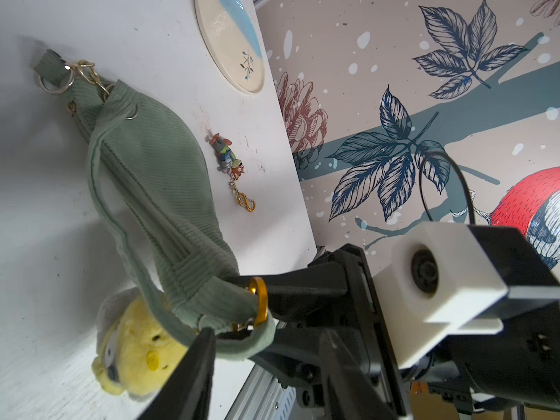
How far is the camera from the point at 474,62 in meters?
0.53

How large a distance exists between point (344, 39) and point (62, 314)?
73.6 cm

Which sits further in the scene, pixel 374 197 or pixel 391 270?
pixel 374 197

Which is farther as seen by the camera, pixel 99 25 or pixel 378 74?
pixel 378 74

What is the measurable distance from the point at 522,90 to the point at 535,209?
0.25 metres

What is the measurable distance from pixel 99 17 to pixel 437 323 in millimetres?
394

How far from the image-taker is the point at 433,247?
10.1 cm

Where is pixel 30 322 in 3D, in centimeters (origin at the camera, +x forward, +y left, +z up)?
(17.1, 18.8, -8.0)

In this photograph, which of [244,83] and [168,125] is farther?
[244,83]

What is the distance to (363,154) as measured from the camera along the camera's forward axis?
673mm

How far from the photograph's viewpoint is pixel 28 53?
190mm

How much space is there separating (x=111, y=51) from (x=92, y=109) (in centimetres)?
9.1

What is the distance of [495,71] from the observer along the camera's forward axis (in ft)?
1.70

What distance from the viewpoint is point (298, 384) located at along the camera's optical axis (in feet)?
0.53

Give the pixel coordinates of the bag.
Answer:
(156,174)

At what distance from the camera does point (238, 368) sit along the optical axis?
1.177ft

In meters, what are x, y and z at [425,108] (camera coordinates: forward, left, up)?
(0.584, -0.353, 0.232)

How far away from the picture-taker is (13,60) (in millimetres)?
181
